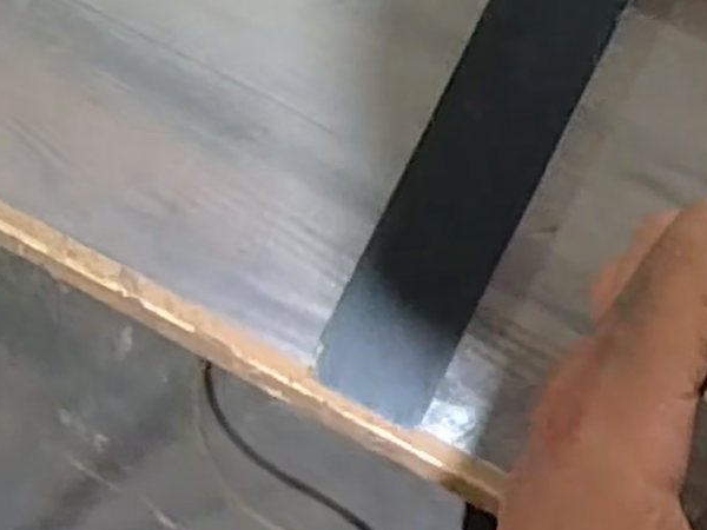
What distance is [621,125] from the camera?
40.5cm

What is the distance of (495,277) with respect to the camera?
406mm

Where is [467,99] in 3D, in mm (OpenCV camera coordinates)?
(49, -72, 403)

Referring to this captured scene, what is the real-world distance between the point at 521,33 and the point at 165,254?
18.9cm

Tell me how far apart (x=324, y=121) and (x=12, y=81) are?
15.4 centimetres

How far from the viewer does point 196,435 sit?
126.8 centimetres

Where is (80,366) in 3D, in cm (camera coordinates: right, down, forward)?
(-37.8, 13.7, 134.7)

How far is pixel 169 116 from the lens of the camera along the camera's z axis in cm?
43.8

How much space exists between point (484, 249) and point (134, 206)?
163 millimetres

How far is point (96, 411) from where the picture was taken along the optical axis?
1351 mm

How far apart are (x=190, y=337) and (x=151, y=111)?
10.8cm

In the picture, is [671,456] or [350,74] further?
[350,74]

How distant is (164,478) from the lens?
4.394 feet

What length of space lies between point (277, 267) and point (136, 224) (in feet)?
0.23

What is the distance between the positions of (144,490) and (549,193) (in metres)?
1.06

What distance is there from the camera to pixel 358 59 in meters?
0.42

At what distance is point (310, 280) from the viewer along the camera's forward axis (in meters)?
0.42

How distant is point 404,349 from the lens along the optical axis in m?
0.41

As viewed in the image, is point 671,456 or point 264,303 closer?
point 671,456

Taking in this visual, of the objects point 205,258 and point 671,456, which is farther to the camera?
point 205,258

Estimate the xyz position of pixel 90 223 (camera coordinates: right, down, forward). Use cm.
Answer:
(-12.2, -2.0, 44.2)
